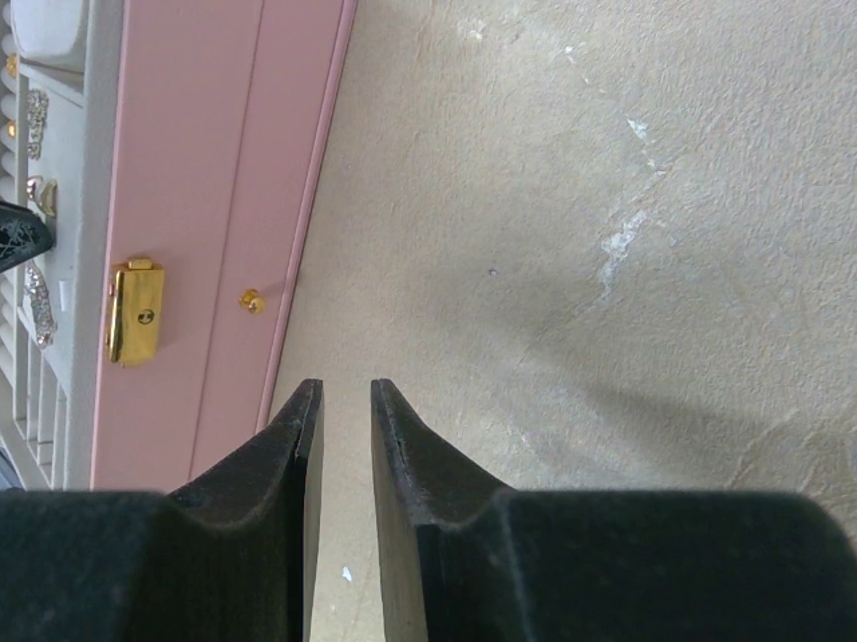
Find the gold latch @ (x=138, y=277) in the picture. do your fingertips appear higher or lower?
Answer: In the picture, the fingertips appear lower than the gold latch @ (x=138, y=277).
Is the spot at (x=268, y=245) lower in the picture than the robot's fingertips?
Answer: No.
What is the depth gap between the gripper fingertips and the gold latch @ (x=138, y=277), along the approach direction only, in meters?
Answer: Close to 0.046 meters.
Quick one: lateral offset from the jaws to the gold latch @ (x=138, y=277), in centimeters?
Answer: 6.6 centimeters left or so.
